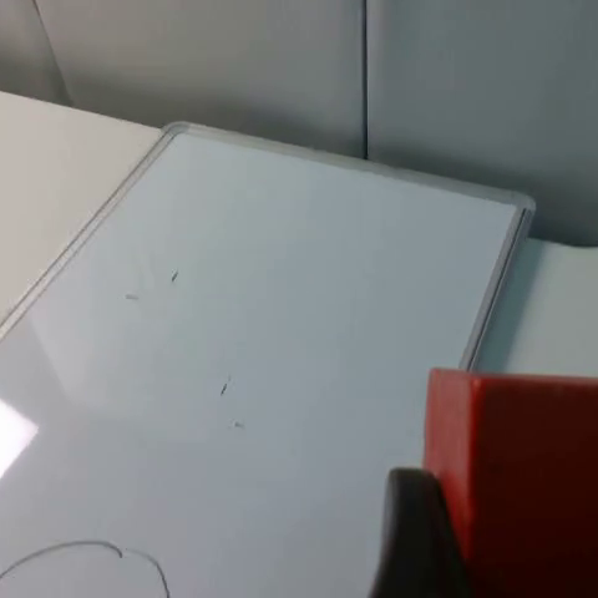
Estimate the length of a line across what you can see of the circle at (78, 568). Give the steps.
Physical size ≈ 10.5 cm
Opposite edges: (8, 568), (161, 568)
Apparent size = 161 − 8 = 153 px
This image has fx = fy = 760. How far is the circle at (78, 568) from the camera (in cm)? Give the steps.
Depth = focal length × physical size ÷ apparent size = 760 × 10.5 ÷ 153 = 52.2 cm
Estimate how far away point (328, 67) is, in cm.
73.8
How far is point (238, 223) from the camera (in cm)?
72.5
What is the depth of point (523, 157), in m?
0.713
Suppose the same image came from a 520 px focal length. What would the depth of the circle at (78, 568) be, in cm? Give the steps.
Depth = focal length × physical size ÷ apparent size = 520 × 10.5 ÷ 153 = 35.7 cm
